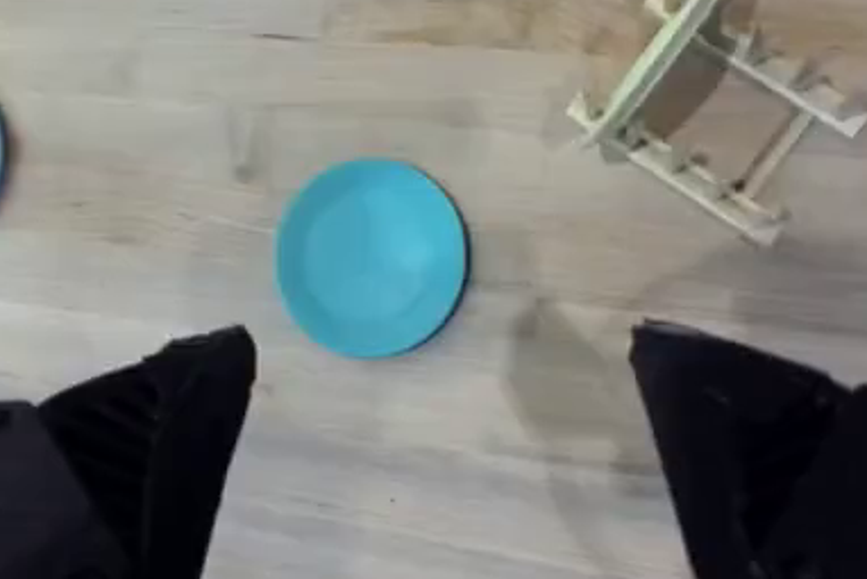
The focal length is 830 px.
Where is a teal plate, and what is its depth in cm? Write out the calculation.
Position in the image: (371, 259)
Edge pixels: (373, 160), (373, 357)
Apparent size = 357 - 160 = 197 px
Actual size: about 11.4 cm
Depth = focal length * actual size / apparent size = 830 * 11.4 / 197 = 48.0 cm
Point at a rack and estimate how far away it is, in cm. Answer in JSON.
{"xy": [718, 105], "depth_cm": 44.0}
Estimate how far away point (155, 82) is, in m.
0.518
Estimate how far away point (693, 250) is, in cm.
44.3
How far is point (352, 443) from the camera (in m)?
0.486
